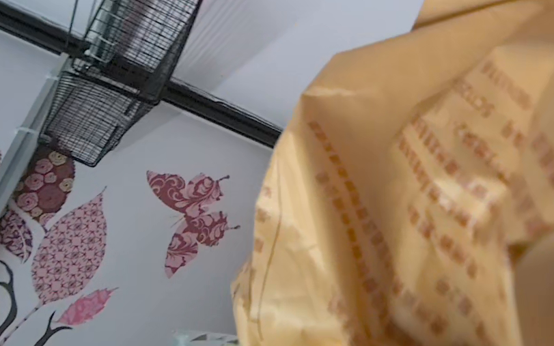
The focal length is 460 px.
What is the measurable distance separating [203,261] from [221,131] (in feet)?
0.754

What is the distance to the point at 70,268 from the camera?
84.4 centimetres

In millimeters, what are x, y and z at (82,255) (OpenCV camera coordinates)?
(-290, 112, 852)

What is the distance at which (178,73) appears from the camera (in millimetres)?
890

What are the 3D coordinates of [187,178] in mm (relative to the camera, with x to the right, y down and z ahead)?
(-153, 2, 928)

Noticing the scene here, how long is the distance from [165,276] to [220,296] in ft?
0.339

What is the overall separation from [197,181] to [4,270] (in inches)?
11.49

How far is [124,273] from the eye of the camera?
2.860ft

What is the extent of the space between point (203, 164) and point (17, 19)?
1.201ft

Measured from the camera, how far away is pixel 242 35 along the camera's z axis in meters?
0.709

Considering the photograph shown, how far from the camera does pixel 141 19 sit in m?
0.697

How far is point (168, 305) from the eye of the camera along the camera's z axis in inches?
35.07

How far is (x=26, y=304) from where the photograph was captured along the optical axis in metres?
0.817

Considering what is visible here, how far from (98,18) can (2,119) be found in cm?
22.9

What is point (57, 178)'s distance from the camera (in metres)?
0.850

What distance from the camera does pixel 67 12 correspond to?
2.607 ft

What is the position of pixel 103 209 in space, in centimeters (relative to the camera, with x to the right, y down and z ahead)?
(-27.1, 4.8, 87.0)

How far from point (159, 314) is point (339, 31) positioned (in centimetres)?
54.6
